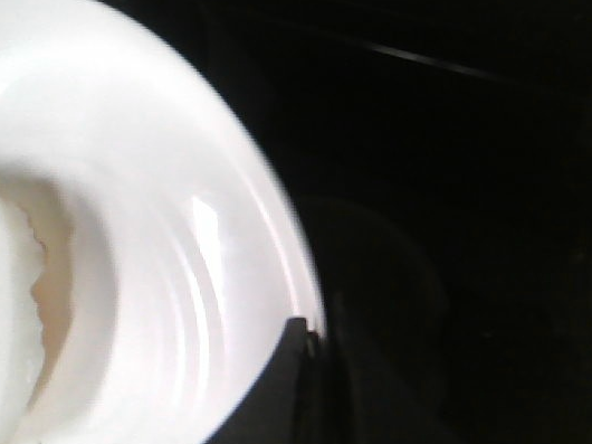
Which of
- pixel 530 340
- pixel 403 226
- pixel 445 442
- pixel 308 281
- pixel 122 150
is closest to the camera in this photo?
pixel 445 442

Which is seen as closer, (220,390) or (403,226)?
(220,390)

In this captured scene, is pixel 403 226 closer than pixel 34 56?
No

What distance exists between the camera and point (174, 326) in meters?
0.14

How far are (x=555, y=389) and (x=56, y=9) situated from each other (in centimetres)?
19.5

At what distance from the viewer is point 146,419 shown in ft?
0.45

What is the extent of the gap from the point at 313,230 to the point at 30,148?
0.12 meters

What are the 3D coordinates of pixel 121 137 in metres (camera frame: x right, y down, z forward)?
(-0.044, -0.021, 0.139)

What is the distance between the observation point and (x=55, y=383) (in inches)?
5.83

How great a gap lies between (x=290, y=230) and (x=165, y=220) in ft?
0.11

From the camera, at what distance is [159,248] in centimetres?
13.7

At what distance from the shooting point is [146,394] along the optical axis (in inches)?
5.46

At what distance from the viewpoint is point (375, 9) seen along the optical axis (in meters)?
0.24

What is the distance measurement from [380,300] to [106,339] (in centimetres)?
11.1

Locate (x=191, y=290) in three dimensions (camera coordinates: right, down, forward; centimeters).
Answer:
(-2.5, 1.6, 13.3)

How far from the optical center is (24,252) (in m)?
0.15

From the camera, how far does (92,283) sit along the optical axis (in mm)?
146

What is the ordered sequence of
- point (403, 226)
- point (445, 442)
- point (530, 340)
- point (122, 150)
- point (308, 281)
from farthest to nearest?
point (403, 226)
point (530, 340)
point (122, 150)
point (308, 281)
point (445, 442)

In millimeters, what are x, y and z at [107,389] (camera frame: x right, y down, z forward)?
(-47, 42, 143)

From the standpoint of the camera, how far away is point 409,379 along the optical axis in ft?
0.69

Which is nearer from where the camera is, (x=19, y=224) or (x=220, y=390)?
(x=220, y=390)

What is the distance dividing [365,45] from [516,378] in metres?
0.15

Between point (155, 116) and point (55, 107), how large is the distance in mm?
31
